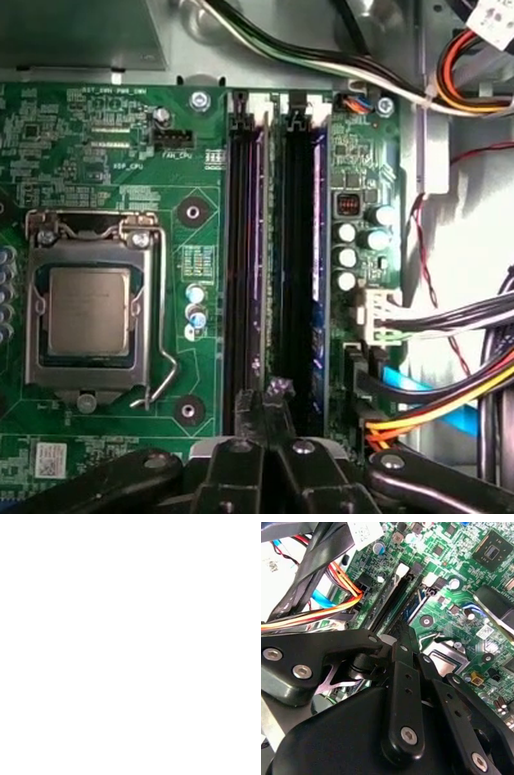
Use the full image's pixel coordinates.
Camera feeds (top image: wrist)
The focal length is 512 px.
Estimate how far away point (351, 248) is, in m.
0.186
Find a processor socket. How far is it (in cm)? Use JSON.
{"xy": [91, 308], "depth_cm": 18.9}
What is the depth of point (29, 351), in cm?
18.8
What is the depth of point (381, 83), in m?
0.191
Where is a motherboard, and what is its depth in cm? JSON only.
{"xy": [104, 143], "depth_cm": 19.8}
